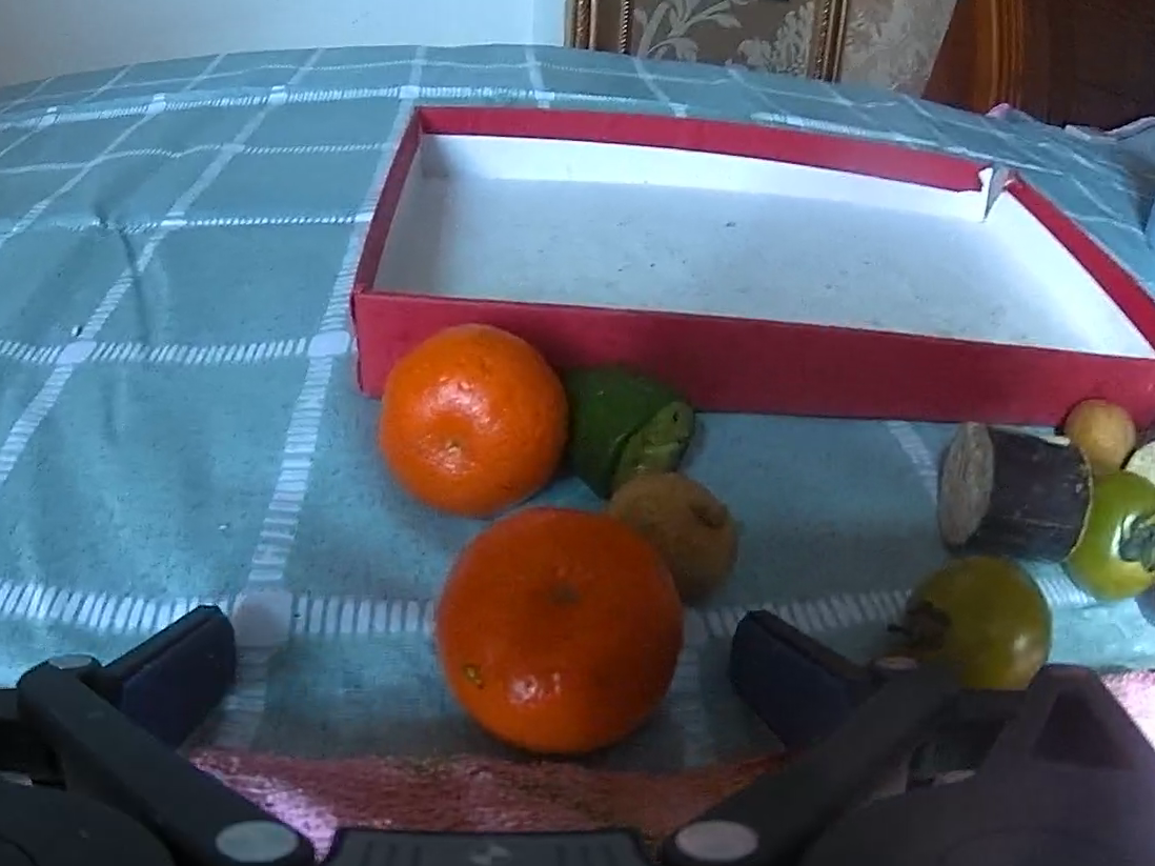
**Turn the image upside down: which of the orange at (x=559, y=631) or the red cardboard box lid would now appear higher?**
The orange.

**With +z pointing forward from the camera, does the red cardboard box lid have the greater z coordinate compared with the orange at (x=559, y=631)?**
Yes.

**For someone standing opposite the camera and facing it, is the orange at (x=559, y=631) to their left or right of the red cardboard box lid?**
Right.

**Counting items across the picture from one side, which side, right or left, should you count from for the orange at (x=559, y=631) to be counted before the red cardboard box lid?**
Left.

**If the photo is cropped starting at the upper edge, would the orange at (x=559, y=631) be removed before the red cardboard box lid?**
No.

**Suppose the orange at (x=559, y=631) and the red cardboard box lid traded spots. Would the orange at (x=559, y=631) then be farther from the camera than the red cardboard box lid?**
Yes.

